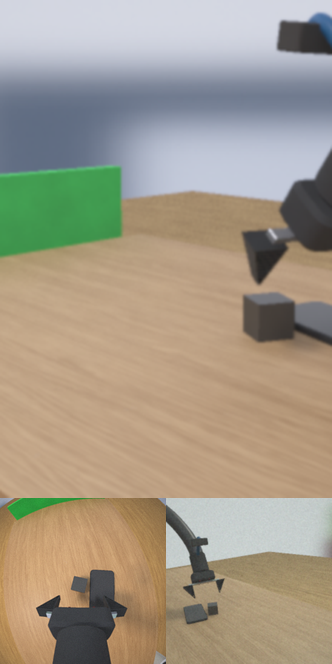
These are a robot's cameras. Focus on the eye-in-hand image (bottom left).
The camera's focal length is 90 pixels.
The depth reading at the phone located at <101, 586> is 8.9 in.
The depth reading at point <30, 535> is 10.9 in.
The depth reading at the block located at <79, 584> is 8.0 in.
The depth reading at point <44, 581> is 9.5 in.
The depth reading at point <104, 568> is 9.6 in.
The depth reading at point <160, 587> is 33.7 in.
